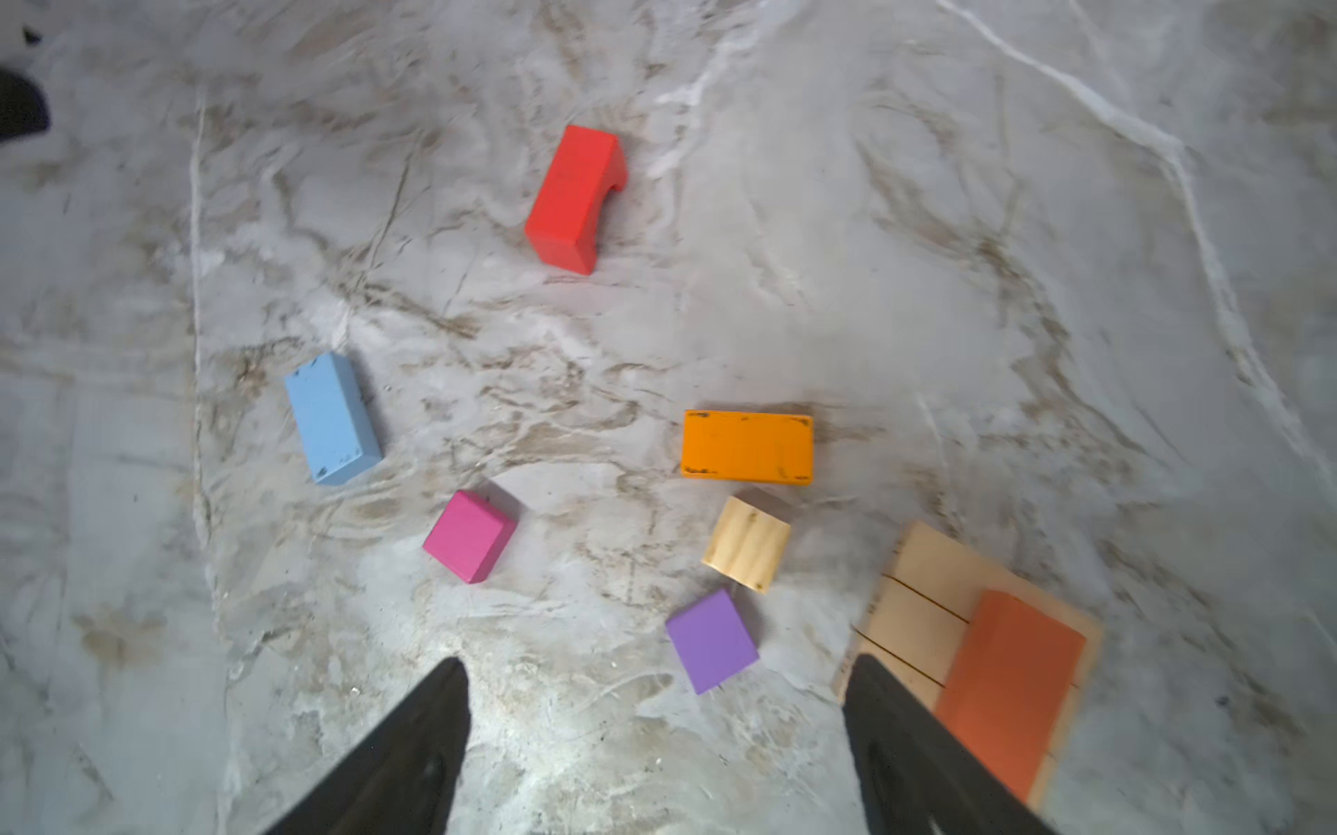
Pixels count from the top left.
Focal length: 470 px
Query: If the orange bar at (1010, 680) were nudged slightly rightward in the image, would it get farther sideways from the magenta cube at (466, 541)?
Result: Yes
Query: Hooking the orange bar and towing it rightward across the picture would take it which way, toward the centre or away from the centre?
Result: Away from the centre
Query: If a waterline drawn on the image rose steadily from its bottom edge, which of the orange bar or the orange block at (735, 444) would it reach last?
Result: The orange block
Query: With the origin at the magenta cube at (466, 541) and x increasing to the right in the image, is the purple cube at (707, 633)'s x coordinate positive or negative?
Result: Positive
